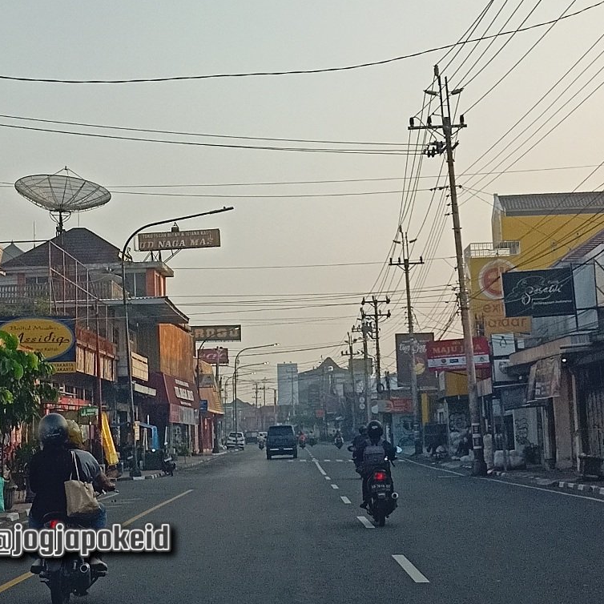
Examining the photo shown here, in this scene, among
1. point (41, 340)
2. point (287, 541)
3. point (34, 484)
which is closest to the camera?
point (34, 484)

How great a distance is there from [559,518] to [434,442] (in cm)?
4704

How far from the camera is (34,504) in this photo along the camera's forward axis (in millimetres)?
11111

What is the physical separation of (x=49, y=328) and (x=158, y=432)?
33.0m

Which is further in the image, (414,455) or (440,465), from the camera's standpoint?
(414,455)

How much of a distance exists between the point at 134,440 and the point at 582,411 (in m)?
17.9

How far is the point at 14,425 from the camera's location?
84.7ft

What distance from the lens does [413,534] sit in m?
17.4

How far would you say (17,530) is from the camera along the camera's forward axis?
66.3 ft

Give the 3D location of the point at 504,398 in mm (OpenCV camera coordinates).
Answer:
(9935, 4742, 55291)

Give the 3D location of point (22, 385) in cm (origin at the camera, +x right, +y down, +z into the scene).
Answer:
(-626, 187, 2566)

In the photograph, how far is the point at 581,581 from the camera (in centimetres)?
1195

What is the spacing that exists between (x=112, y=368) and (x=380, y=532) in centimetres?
3577

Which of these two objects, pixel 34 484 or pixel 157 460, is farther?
pixel 157 460

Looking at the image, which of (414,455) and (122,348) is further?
(414,455)

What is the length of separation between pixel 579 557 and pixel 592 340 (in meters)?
19.9

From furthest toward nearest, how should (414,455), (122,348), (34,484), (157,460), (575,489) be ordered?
1. (414,455)
2. (122,348)
3. (157,460)
4. (575,489)
5. (34,484)

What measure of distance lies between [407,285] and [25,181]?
30330 millimetres

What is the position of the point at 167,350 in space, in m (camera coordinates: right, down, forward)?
(-8.82, 3.18, 74.82)

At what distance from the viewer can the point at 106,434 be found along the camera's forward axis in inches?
1511

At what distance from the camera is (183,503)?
26.6m

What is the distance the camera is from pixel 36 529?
35.8 ft

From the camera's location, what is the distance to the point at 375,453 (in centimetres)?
1985
